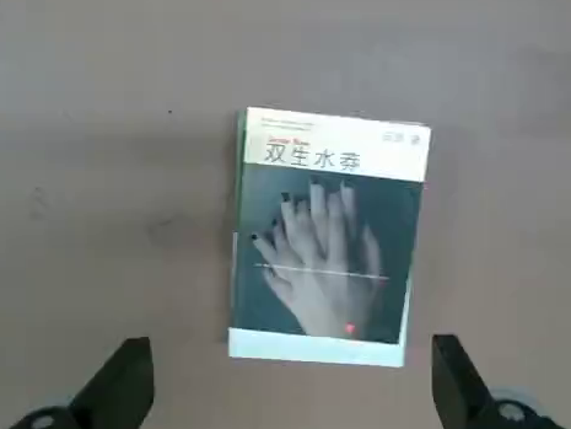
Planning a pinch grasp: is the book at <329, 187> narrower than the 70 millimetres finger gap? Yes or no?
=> no
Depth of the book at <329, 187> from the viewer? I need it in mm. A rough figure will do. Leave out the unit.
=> 437
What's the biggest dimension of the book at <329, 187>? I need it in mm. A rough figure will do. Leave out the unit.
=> 244
